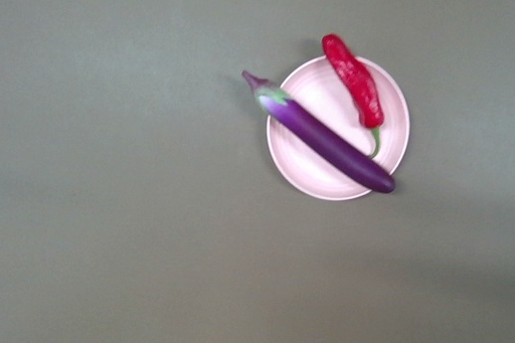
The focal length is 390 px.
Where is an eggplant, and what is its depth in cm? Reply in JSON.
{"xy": [276, 102], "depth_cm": 49.8}
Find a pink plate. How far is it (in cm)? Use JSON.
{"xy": [314, 82], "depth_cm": 54.7}
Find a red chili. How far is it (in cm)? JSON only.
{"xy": [352, 71], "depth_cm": 49.7}
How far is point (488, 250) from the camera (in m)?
0.614
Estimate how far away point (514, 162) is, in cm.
58.0
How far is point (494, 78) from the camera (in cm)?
55.2
